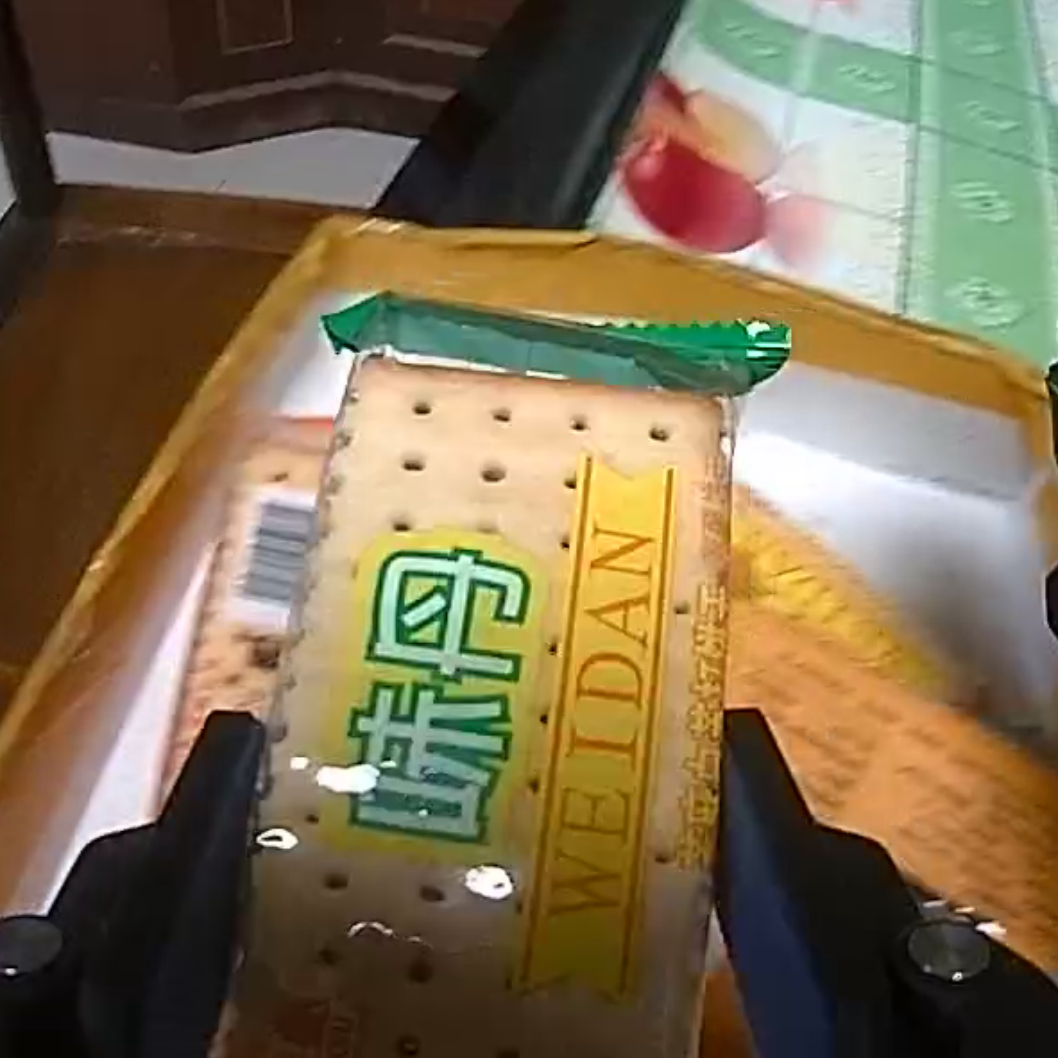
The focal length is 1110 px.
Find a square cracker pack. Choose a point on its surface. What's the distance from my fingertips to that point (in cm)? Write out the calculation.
Where the fingertips would meet: pixel (475, 751), depth ~ 13.1 cm
Square cracker pack: pixel (475, 942), depth ~ 9.9 cm
Forward = object depth - fingertip depth = 9.9 - 13.1 = -3.2 cm
Right of the fingertips ~ 0.0 cm
Down from the fingertips ~ 1.1 cm
Total distance = sqrt(forward**2 + right**2 + down**2) = sqrt((-3.2)**2 + 0.0**2 + 1.1**2) = 3.4 cm
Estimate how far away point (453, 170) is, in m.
0.341
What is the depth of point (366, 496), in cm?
12.2
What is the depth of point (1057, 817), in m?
0.164
